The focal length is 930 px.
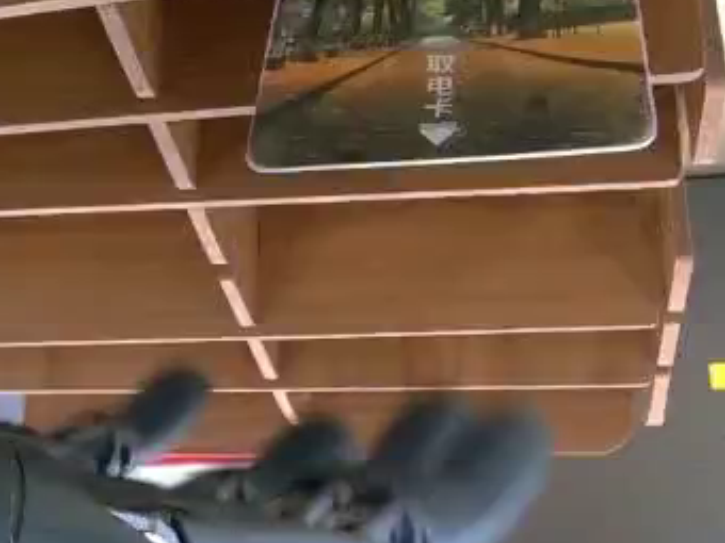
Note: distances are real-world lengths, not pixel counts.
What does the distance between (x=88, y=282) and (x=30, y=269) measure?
0.02m

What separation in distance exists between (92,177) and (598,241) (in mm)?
121

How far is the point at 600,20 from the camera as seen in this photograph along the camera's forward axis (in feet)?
0.44

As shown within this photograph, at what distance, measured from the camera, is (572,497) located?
388 millimetres

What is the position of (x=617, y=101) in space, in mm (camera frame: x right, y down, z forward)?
(34, -23, 124)

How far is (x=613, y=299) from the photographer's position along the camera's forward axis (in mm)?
222

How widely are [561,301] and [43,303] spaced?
0.13 m

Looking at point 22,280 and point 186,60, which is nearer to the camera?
point 186,60

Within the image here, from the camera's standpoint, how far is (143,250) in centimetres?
24.3

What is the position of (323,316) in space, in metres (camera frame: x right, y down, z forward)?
(-0.010, 0.011, 0.229)

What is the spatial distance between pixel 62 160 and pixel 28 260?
5.6 cm

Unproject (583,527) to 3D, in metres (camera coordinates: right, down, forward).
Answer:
(0.090, 0.104, 0.382)

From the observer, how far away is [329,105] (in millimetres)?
133

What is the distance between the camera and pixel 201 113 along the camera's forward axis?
0.17 metres

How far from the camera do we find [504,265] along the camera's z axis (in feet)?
0.75

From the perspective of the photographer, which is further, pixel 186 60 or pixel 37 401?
pixel 37 401

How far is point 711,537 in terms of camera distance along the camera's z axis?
37.0 cm

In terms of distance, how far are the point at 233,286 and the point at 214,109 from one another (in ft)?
0.18

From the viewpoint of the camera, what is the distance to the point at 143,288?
0.24 metres

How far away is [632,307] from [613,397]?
0.05 metres
